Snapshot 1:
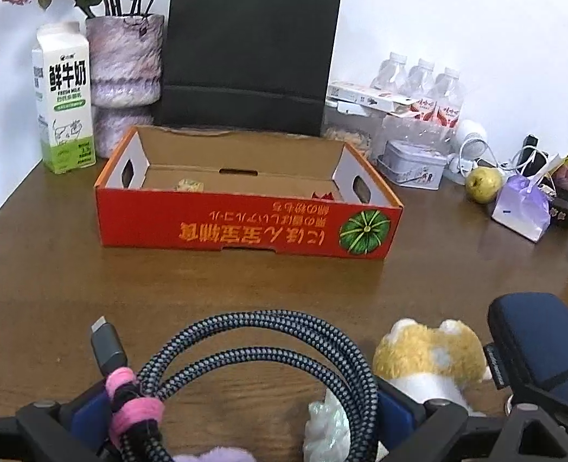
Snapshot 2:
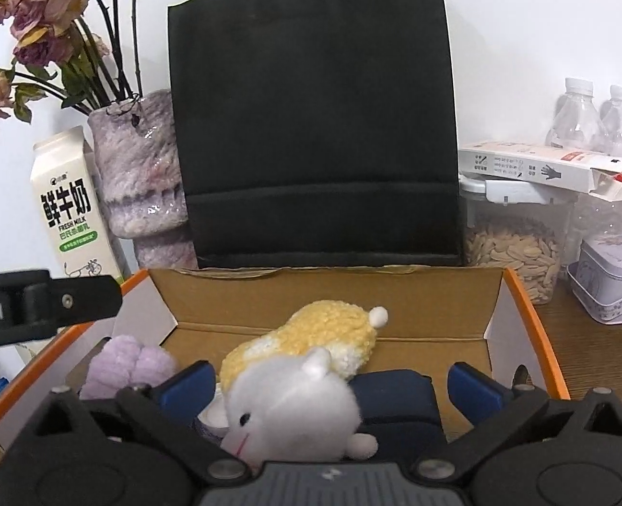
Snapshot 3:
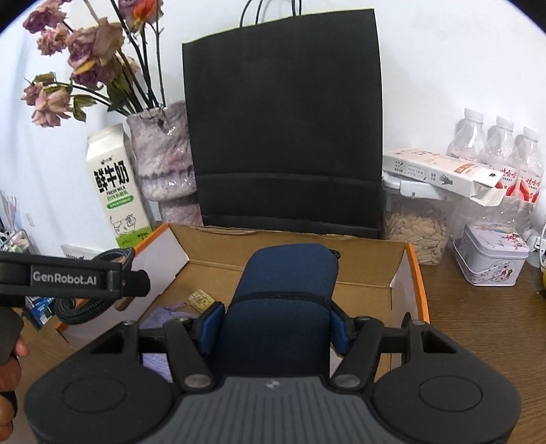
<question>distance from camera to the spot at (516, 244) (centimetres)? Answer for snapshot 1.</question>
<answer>Approximately 59.4 cm.</answer>
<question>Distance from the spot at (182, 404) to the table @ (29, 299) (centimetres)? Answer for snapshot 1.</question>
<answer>Roughly 18.8 cm in a straight line.</answer>
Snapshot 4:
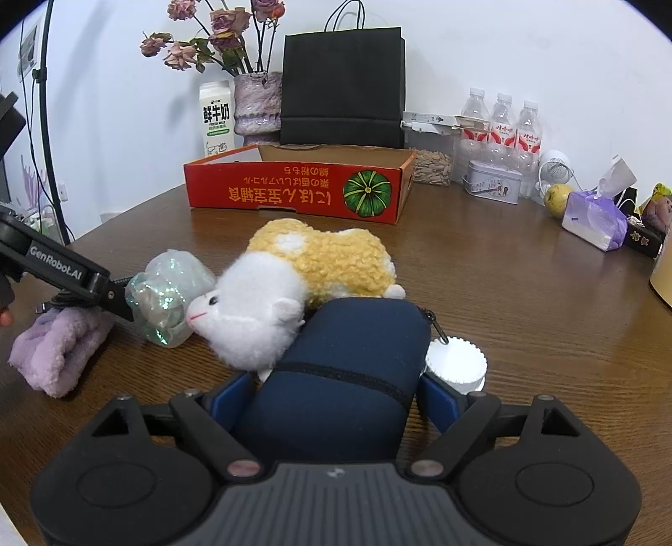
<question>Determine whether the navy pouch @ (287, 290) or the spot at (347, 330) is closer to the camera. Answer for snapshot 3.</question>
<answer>The spot at (347, 330) is nearer.</answer>
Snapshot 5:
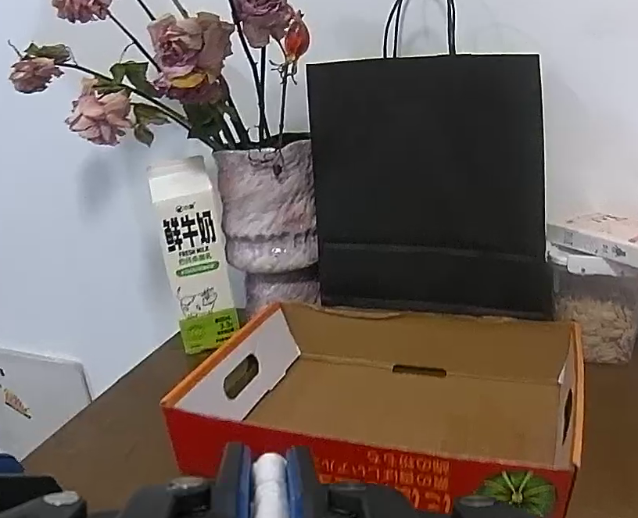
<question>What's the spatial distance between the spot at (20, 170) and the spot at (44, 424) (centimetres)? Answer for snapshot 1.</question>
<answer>Around 81.2 cm.</answer>
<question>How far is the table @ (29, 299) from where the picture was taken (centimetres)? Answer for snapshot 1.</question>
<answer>It's 32.1 cm away.</answer>
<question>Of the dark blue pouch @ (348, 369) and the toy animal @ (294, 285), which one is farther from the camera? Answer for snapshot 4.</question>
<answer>The toy animal, by depth.</answer>
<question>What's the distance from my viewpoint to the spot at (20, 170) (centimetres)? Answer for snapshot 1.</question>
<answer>The depth is 70.1 cm.</answer>
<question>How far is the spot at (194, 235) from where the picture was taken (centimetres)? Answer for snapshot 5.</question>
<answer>66.7 cm or so.</answer>
